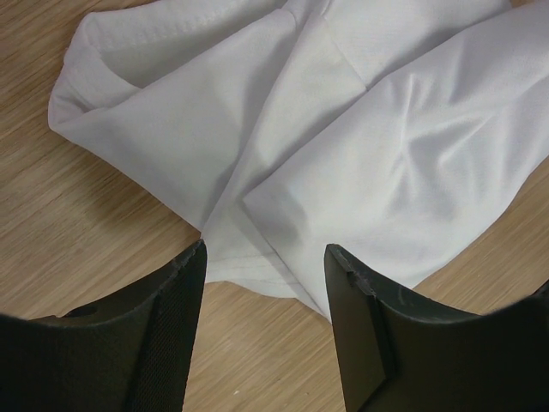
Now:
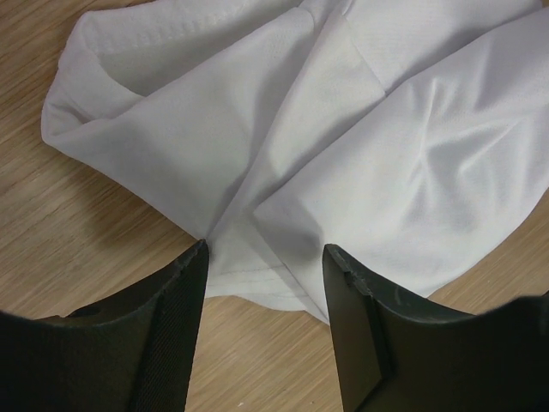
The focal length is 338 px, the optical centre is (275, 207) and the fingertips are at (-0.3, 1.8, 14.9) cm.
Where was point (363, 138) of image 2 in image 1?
[345, 130]
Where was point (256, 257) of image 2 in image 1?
[248, 243]
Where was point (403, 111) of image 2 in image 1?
[382, 104]
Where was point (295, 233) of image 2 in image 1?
[284, 220]
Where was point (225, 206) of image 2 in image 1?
[218, 195]
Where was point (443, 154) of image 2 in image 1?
[423, 145]
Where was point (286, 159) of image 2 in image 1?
[274, 149]
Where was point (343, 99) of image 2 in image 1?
[326, 93]
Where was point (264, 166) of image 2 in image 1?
[253, 156]
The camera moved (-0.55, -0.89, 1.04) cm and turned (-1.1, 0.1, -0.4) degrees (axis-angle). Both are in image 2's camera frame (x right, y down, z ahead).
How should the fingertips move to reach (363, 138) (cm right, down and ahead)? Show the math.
In image 1: (345, 130)
Lens distortion: small
With the camera's turn undone = (345, 130) rotated by (1.1, -0.1, 0.4) degrees = (345, 124)
Shift in x = 345 − 363 = -18 px
Pixels from centre = 345 − 275 = 70 px
Depth = (focal length × move right − pixels from centre × move ahead) / shift = (338 × (-0.55) − 70 × 1.04) / (-18) = (-185.9 − 72.8) / (-18) = -258.7 / (-18) = 14.4 cm
Right of the camera = (x − centre x) × depth / focal length = (363 − 275) × 14.4 / 338 = 3.7 cm
Down from the camera = (y − centre y) × depth / focal length = (138 − 207) × 14.4 / 338 = -2.9 cm
From the fingertips = (right, down, depth) − fingertips = (3.7, -2.9, 14.4) − (-0.3, 1.8, 14.9) = (4.0, -4.7, -0.5) cm
If I closed now, would that point be between the fingertips? no
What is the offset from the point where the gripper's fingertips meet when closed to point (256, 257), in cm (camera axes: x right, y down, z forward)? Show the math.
In image 1: (248, 243)
Lens distortion: small
With the camera's turn undone = (248, 243) rotated by (1.1, -0.1, 0.4) degrees = (247, 236)
Shift in y = 236 − 257 = -21 px
Pixels from centre = 236 − 207 = 29 px
Depth = (focal length × move down − pixels from centre × move ahead) / shift = (338 × (-0.89) − 29 × 1.04) / (-21) = (-300.82 − 30.16) / (-21) = -330.98 / (-21) = 15.8 cm
Right of the camera = (x − centre x) × depth / focal length = (256 − 275) × 15.8 / 338 = -0.9 cm
Down from the camera = (y − centre y) × depth / focal length = (257 − 207) × 15.8 / 338 = 2.3 cm
From the fingertips = (right, down, depth) − fingertips = (-0.9, 2.3, 15.8) − (-0.3, 1.8, 14.9) = (-0.6, 0.5, 0.9) cm
If I closed now, would that point be between the fingertips? yes
